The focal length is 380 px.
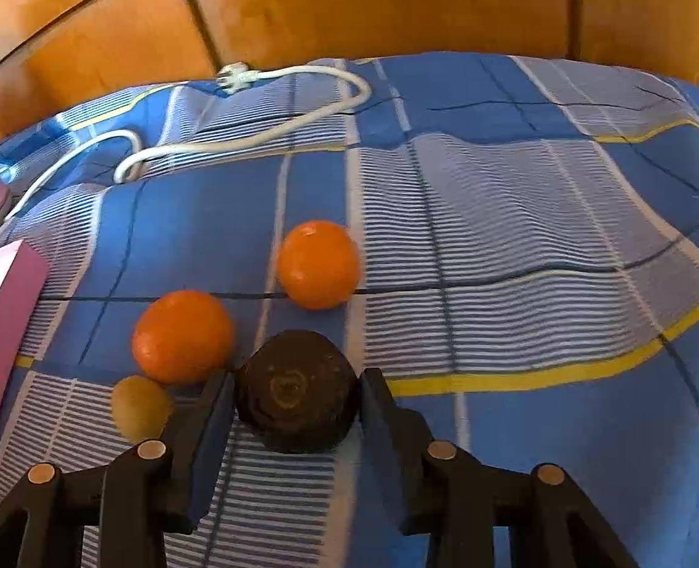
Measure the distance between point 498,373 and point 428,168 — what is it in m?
0.12

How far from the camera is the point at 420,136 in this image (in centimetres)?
22.4

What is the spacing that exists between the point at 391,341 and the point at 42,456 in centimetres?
17.1

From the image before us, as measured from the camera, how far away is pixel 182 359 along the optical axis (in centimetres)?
12.5

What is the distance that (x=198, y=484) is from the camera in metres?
0.07

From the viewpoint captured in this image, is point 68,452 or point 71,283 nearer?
point 68,452

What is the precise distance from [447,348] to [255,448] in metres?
0.08

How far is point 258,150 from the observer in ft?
0.77

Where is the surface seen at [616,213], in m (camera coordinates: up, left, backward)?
(0.037, -0.150, -0.169)

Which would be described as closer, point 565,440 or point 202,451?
point 202,451

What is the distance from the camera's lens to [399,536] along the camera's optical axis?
0.10 m

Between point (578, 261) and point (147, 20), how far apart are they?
0.43m

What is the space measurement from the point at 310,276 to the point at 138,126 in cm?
31.2

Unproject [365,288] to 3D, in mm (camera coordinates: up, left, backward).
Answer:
(-2, -7, -166)

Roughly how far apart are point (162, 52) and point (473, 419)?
42.6 centimetres

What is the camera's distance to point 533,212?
7.05 inches

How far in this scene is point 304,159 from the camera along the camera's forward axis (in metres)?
0.22

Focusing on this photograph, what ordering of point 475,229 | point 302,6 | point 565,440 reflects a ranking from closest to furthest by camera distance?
point 565,440, point 475,229, point 302,6

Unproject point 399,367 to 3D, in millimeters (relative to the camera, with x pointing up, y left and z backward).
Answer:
(-31, -19, -140)

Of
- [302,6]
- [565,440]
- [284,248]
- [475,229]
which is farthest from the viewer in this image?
[302,6]

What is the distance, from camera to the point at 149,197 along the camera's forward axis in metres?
0.21

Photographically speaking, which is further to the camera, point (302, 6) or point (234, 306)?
point (302, 6)

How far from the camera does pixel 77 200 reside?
0.738ft
